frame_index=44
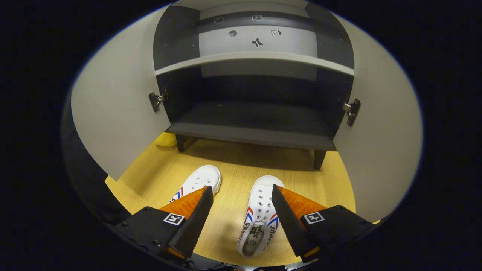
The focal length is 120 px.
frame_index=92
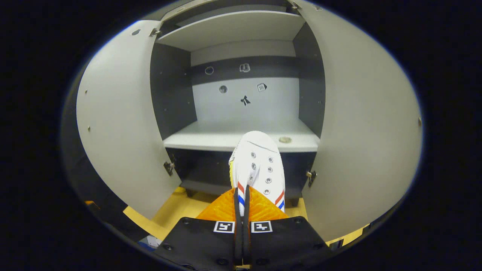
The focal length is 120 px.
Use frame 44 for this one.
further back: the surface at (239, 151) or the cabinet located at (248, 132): the surface at (239, 151)
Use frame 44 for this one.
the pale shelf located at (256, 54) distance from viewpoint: 143 mm
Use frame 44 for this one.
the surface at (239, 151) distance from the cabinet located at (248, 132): 129 mm
